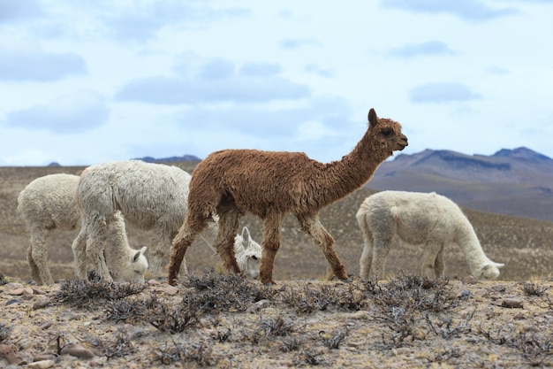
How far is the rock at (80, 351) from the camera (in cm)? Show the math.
Edges: (62, 348), (94, 355)
Physical size ~ 32.5 cm
Size in the image = sqrt((94 - 62)**2 + (355 - 348)**2) = 33 px
Focal length ~ 1400 px
Distance = focal length * physical size / size in the image = 1400 * 32.5 / 33 = 1378.8 cm
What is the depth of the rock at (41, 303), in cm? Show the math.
Edges: (32, 305), (50, 301)
Physical size ~ 21.9 cm
Size in the image = sqrt((50 - 32)**2 + (305 - 301)**2) = 18 px
Distance = focal length * physical size / size in the image = 1400 * 21.9 / 18 = 1703.3 cm
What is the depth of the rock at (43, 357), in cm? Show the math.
Edges: (33, 358), (55, 356)
Physical size ~ 21.2 cm
Size in the image = sqrt((55 - 33)**2 + (358 - 356)**2) = 22 px
Distance = focal length * physical size / size in the image = 1400 * 21.2 / 22 = 1349.1 cm
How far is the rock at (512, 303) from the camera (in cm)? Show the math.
Edges: (501, 302), (523, 303)
Physical size ~ 25.4 cm
Size in the image = sqrt((523 - 501)**2 + (303 - 302)**2) = 22 px
Distance = focal length * physical size / size in the image = 1400 * 25.4 / 22 = 1616.4 cm
